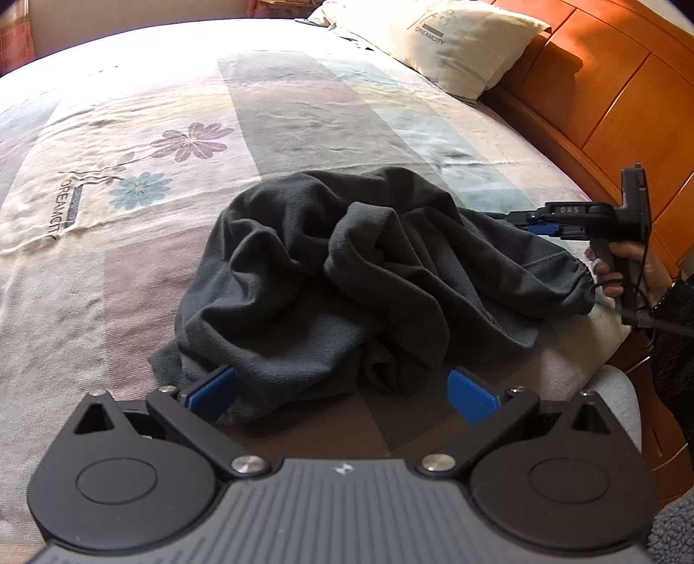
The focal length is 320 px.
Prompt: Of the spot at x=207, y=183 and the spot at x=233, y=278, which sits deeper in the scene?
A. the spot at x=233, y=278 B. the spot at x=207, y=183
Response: B

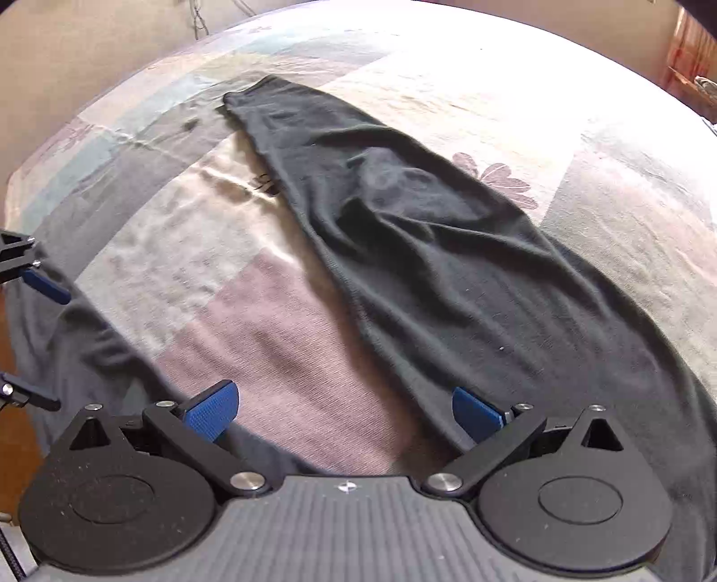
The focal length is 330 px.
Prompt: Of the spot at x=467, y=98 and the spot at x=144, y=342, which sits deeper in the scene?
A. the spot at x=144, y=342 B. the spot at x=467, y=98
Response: B

